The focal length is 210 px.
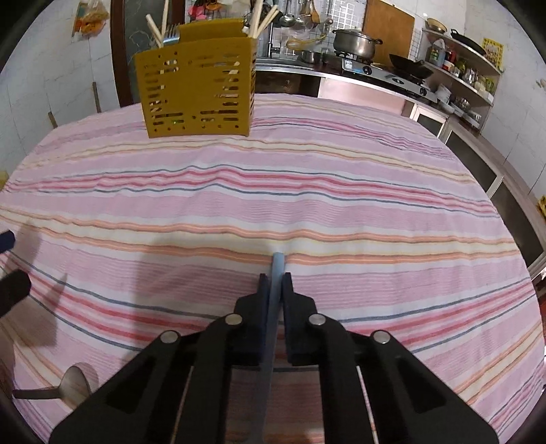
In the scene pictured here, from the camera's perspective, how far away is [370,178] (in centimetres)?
21.0

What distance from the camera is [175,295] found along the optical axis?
0.117 m

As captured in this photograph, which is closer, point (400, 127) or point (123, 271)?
point (123, 271)

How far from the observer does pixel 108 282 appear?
0.372ft

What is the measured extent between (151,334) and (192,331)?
1.10 inches

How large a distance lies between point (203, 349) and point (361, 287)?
0.110 m

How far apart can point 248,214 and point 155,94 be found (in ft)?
0.687

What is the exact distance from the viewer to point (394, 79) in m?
0.810

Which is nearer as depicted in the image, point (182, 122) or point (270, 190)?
point (270, 190)

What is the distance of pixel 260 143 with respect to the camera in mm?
237

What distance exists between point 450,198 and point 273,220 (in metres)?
0.240

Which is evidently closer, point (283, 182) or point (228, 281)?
point (228, 281)

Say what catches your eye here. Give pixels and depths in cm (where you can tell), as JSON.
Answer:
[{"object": "bench", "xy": [341, 191], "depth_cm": 19.1}, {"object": "metal spoon", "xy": [73, 383]}, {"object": "thin blue-grey handle", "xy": [276, 265], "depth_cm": 13.1}, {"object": "pink striped cloth", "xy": [375, 164], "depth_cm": 23.1}, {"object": "wooden board", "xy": [388, 23]}, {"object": "steel pot", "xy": [355, 40]}]

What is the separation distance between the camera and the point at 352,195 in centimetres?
18.9

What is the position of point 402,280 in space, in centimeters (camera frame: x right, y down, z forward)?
(9.8, 4.3, 13.4)

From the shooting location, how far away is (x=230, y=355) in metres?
0.065

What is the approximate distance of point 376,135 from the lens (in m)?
0.288

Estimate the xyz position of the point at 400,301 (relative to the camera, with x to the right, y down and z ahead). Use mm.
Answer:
(91, 55, 124)
